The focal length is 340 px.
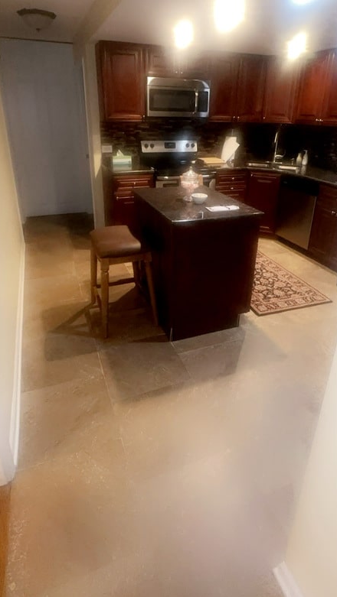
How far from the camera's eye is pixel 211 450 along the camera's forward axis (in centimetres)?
179

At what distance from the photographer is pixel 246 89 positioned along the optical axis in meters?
3.91

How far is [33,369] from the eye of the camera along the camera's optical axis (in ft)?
7.46

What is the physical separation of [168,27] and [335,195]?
7.24ft

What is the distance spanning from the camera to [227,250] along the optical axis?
2.27m

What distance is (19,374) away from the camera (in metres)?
2.21

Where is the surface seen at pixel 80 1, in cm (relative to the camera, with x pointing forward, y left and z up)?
(252, 73, 245)

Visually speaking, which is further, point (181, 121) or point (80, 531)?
point (181, 121)

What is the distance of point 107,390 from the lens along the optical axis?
213cm

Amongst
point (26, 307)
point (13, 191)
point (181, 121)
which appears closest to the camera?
point (26, 307)

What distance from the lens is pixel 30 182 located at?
481cm

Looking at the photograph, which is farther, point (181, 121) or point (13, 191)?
point (181, 121)

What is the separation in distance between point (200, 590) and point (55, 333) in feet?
5.77

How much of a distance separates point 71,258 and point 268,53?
3.39m

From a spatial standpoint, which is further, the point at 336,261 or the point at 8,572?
the point at 336,261

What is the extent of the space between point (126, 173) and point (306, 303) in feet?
7.48

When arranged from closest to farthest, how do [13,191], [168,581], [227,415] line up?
[168,581] → [227,415] → [13,191]

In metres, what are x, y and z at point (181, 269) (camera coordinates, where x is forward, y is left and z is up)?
(2.23, -0.09, 0.21)

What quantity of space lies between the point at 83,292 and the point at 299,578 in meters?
2.45

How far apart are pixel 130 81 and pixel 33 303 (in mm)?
2554

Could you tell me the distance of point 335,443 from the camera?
0.97m

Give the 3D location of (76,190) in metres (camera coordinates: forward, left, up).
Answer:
(5.06, 1.39, 1.67)

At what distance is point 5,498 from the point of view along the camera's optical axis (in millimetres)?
1615
